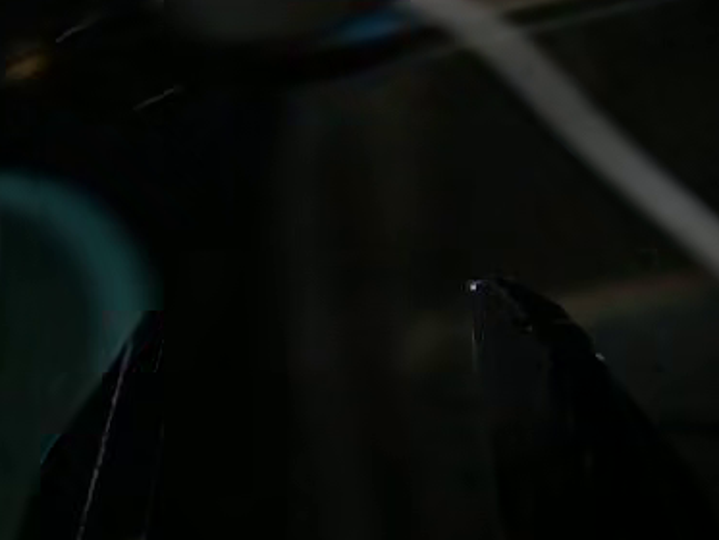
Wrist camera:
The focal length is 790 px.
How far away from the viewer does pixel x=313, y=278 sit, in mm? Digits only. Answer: 268
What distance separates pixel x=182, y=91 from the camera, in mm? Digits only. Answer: 298
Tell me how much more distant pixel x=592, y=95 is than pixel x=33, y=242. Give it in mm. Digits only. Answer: 148
